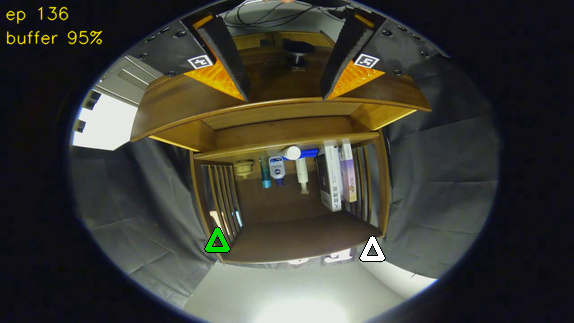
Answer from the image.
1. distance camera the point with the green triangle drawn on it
around 0.341m
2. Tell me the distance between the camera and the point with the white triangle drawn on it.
around 0.909m
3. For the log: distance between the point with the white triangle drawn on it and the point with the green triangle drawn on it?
around 1.389m
